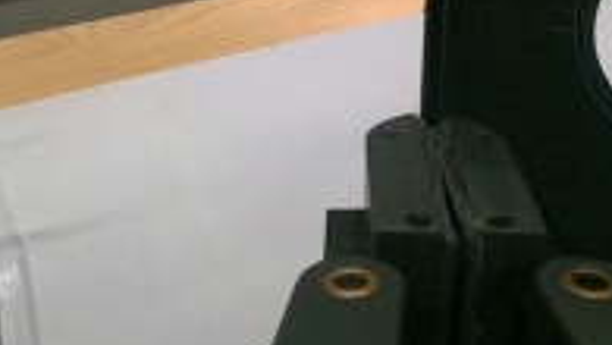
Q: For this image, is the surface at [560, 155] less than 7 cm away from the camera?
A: no
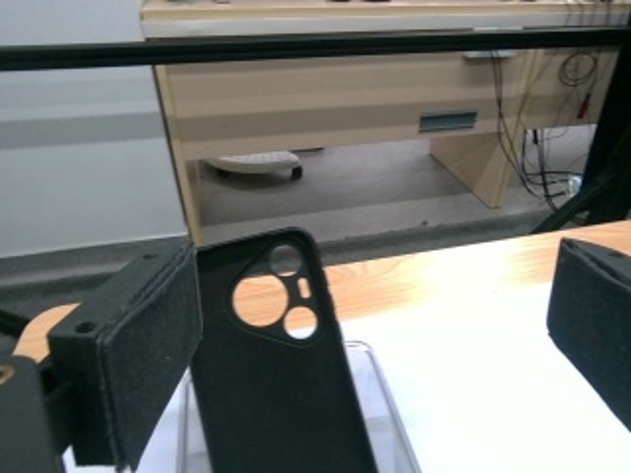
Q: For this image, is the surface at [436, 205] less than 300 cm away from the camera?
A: yes
